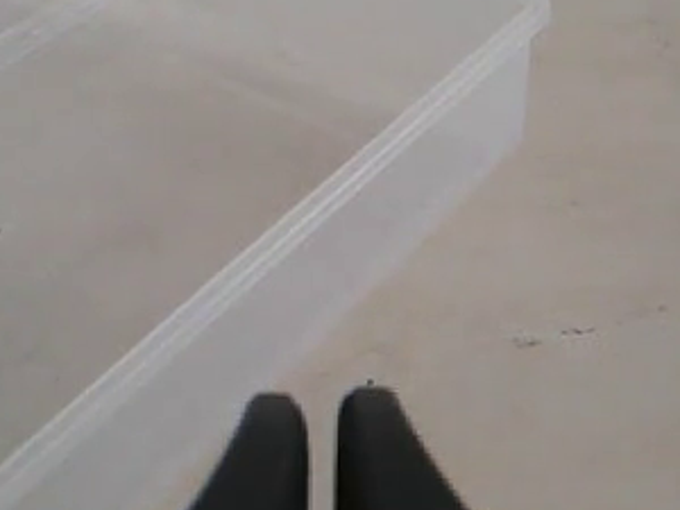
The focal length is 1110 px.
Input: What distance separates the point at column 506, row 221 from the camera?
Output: 39.3 cm
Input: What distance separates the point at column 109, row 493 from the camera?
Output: 30.0 cm
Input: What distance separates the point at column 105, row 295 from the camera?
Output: 38.4 cm
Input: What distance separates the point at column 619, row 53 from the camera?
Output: 46.0 cm
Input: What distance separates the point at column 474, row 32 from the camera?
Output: 41.6 cm
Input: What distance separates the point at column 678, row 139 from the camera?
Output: 41.7 cm
